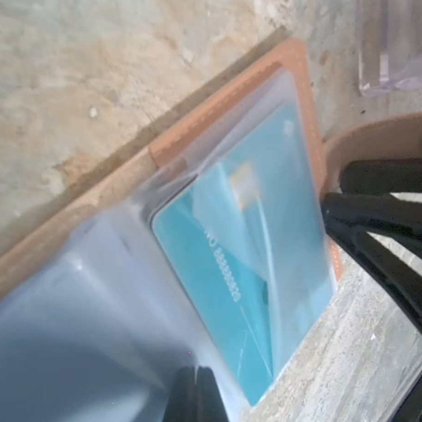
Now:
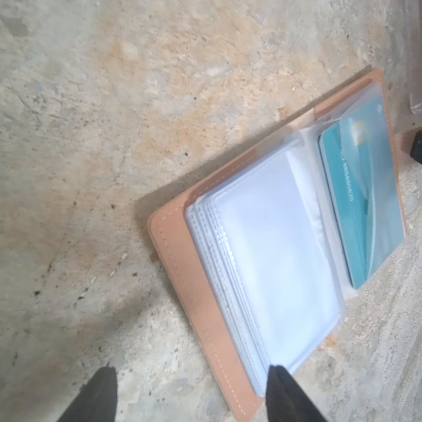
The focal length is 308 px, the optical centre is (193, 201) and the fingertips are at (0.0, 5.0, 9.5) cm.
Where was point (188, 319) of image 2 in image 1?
out of view
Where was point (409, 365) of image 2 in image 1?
[345, 400]
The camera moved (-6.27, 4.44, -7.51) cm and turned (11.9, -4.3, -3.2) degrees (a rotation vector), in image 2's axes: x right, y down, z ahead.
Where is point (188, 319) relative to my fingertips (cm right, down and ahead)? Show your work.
In image 1: out of view, so can't triangulate
Depth by eye ~ 12.3 cm
Right of the camera ~ -0.2 cm
Down from the camera ~ 4.4 cm
Offset = (right, down, depth) - fingertips = (-0.2, 4.4, 12.3) - (0.0, 5.0, 9.5) = (-0.2, -0.6, 2.8) cm
Between the fingers? no
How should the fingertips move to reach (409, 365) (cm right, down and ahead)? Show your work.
In image 1: (345, 400)
Lens distortion: small
Corrected for the turn = (345, 400) rotated by (-11.9, 4.3, 3.2) degrees = (392, 531)
Disparity in y = 531 - 365 = 166 px
Pixels from centre = 531 - 201 = 330 px
Depth = (focal length * move down - pixels from centre * move ahead) / disparity = (308 * 4.44 - 330 * (-7.51)) / 166 = (1367.52 - (-2478.3)) / 166 = 3845.82 / 166 = 23.2 cm
Right of the camera ~ 16.4 cm
Down from the camera ~ 11.5 cm
Offset = (right, down, depth) - fingertips = (16.4, 11.5, 23.2) - (0.0, 5.0, 9.5) = (16.4, 6.5, 13.7) cm
Between the fingers? no
